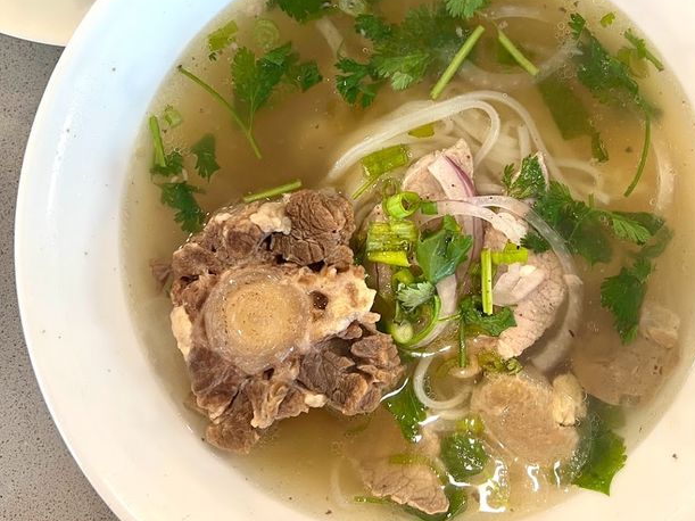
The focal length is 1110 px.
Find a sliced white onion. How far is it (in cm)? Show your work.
Location: (487, 216)
Opposite edges: (439, 201), (524, 231)
Span in the image = √((524 − 439)² + (231 − 201)²) = 90 px
Actual span ≈ 2.7 cm
Distance = focal length × actual span ÷ span in the image = 1110 × 2.7 ÷ 90 = 33.3 cm
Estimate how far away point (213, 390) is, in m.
0.31
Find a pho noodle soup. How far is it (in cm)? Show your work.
Location: (420, 234)
Opposite edges: (170, 75), (670, 394)
Span in the image = √((670 − 170)² + (394 − 75)²) = 593 px
Actual span ≈ 17.5 cm
Distance = focal length × actual span ÷ span in the image = 1110 × 17.5 ÷ 593 = 32.8 cm
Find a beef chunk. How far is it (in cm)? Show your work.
Location: (278, 317)
Opposite edges: (271, 201), (282, 418)
Span in the image = √((282 − 271)² + (418 − 201)²) = 217 px
Actual span ≈ 6.0 cm
Distance = focal length × actual span ÷ span in the image = 1110 × 6.0 ÷ 217 = 30.7 cm
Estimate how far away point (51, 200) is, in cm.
28.6
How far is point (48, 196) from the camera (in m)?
0.28
